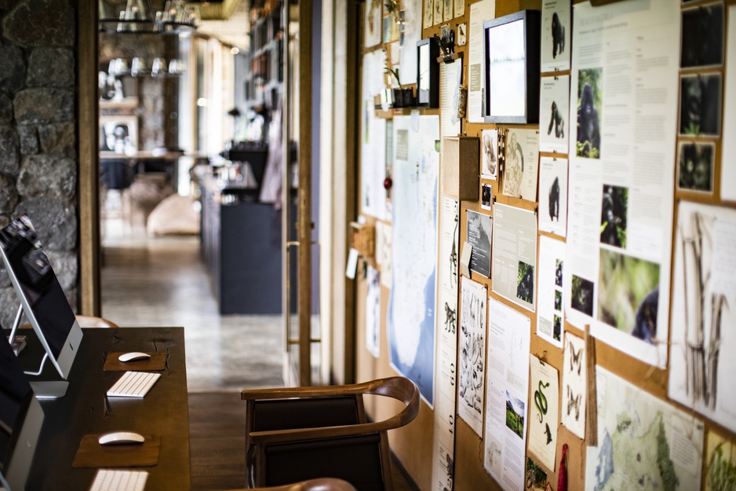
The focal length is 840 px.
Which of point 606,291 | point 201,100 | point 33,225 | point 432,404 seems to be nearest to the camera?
point 606,291

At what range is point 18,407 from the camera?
204cm

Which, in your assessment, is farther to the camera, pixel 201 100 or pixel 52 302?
pixel 201 100

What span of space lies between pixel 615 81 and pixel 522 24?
1.61 ft

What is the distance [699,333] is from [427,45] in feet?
6.06

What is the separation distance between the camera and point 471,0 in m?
2.90

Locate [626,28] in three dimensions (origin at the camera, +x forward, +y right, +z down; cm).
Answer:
(194, 60, -50)

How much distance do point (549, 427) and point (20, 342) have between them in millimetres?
2013

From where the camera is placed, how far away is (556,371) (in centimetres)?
237

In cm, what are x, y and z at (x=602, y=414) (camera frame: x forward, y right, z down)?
(210, 58, 42)

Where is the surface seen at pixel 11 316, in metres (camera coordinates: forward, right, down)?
(4.35, -1.84, 0.37)

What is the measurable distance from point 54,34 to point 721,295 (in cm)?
374

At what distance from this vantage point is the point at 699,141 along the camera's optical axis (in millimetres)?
1688

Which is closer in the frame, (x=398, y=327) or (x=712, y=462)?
(x=712, y=462)

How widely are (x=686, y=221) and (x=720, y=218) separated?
11cm

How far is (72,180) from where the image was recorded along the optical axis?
176 inches

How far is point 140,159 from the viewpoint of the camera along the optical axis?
13328 mm

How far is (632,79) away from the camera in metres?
1.91

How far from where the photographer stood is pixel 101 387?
2.72 metres

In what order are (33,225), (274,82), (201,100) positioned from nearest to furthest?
1. (33,225)
2. (274,82)
3. (201,100)

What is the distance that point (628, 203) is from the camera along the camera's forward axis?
196 centimetres

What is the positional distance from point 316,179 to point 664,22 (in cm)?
528

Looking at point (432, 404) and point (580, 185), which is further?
point (432, 404)
